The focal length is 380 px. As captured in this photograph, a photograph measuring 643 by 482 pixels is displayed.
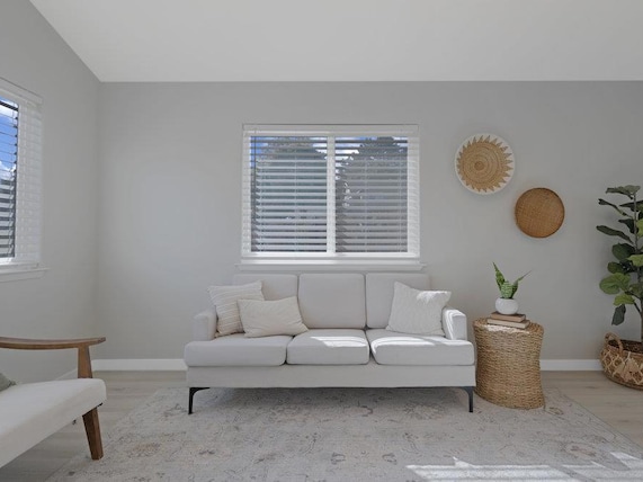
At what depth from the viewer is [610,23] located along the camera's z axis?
2930 mm

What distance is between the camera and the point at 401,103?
11.9 feet

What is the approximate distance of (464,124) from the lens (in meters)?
3.58

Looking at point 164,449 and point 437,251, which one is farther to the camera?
point 437,251

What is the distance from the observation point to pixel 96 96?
3.66 m

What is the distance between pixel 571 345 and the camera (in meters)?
3.51

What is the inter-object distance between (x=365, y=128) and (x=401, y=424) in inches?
102

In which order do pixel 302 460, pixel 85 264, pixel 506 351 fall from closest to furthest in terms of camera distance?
pixel 302 460, pixel 506 351, pixel 85 264

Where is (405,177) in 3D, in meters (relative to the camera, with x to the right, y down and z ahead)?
(0.84, -0.63, 3.70)

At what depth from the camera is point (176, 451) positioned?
223 cm

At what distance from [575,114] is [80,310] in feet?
16.3

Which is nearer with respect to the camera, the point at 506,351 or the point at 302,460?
the point at 302,460

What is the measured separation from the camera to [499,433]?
7.76 feet

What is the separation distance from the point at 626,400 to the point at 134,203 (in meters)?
4.52

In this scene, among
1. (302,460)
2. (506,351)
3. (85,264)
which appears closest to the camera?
(302,460)

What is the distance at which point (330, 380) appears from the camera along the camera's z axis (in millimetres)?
2683

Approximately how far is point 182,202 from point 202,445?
7.23 ft

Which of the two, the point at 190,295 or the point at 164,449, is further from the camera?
the point at 190,295

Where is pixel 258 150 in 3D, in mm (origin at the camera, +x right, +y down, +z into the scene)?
(-619, -896, 3747)

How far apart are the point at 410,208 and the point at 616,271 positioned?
6.16 feet

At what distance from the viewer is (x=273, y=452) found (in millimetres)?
2198

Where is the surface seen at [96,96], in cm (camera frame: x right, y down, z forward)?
(-214, -138, 366)

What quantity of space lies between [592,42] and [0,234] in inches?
192
